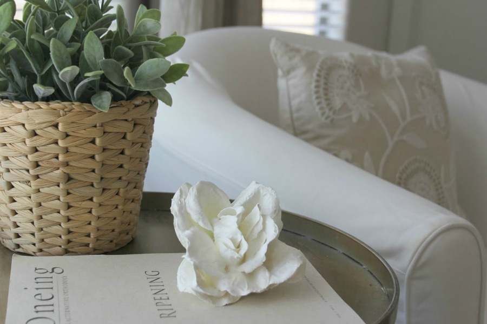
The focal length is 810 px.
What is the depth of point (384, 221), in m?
0.955
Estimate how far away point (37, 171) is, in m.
0.808
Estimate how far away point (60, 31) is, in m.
0.807
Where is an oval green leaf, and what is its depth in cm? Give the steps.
Position in the image: (93, 51)
Edges: (91, 31), (95, 70)
Span in the image = sqrt((95 - 91)^2 + (70 - 31)^2) = 39 px
True span ≈ 3.8 cm
Distance from the camera = focal length * true span / span in the image = 810 * 3.8 / 39 = 78.9 cm
